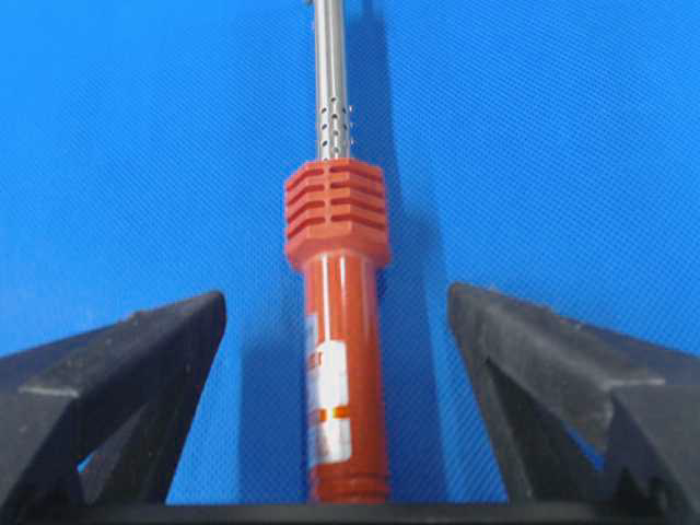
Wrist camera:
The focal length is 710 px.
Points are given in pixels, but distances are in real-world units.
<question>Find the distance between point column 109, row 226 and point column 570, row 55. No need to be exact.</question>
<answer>5 inches</answer>
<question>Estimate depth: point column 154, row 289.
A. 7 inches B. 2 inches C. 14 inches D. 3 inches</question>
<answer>A.</answer>
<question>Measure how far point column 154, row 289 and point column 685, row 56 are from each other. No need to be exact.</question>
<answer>6 inches</answer>
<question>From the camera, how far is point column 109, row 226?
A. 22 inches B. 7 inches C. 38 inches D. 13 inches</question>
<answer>B.</answer>
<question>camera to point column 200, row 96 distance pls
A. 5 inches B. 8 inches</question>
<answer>B.</answer>
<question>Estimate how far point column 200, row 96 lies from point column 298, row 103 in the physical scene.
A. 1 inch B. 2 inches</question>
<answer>A.</answer>
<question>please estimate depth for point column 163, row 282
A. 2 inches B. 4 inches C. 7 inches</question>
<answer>C.</answer>
